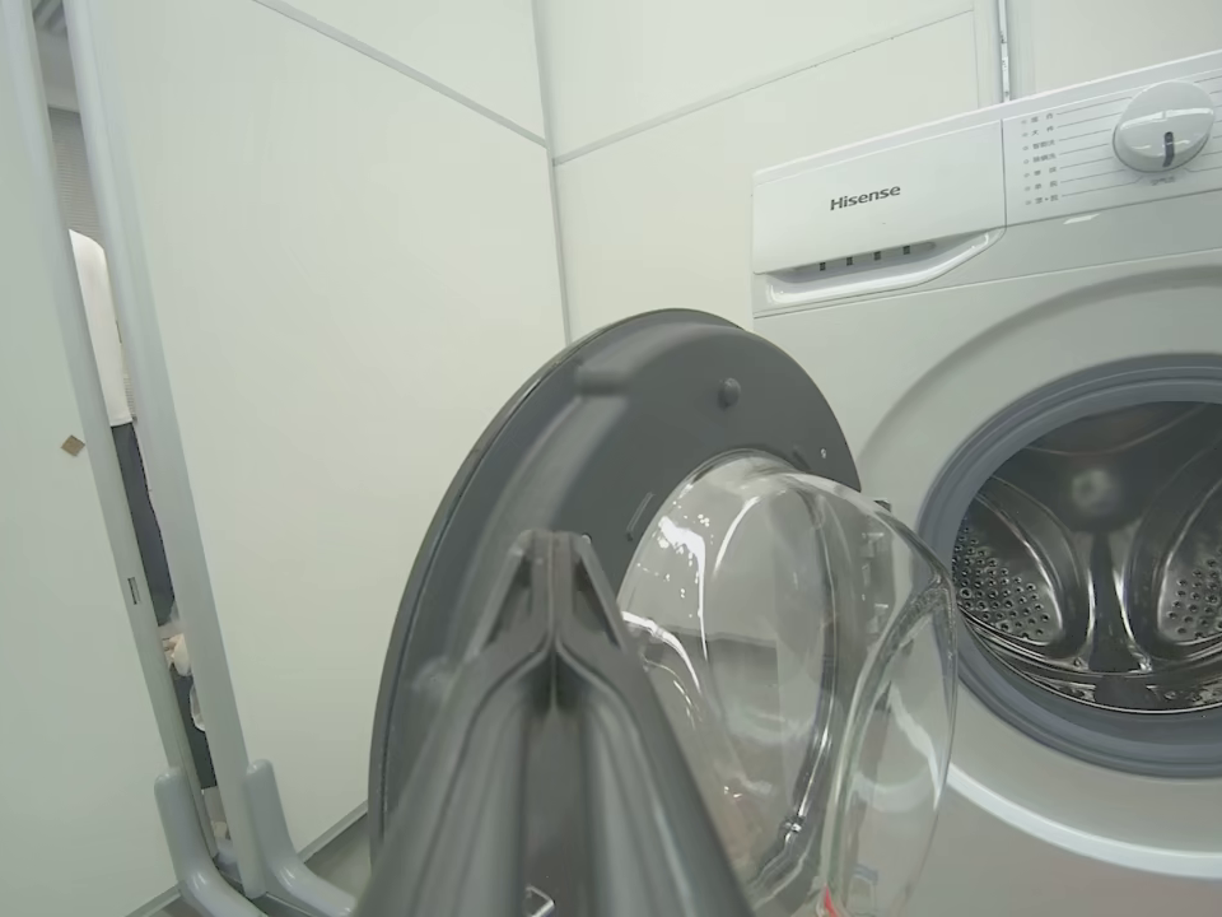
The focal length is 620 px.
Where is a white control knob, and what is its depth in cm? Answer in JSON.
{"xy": [1164, 129], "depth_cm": 40.6}
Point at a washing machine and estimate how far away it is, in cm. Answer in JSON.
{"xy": [1067, 269], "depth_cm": 45.2}
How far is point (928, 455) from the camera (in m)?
0.521
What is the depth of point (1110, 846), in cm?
48.3
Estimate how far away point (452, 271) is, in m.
1.011
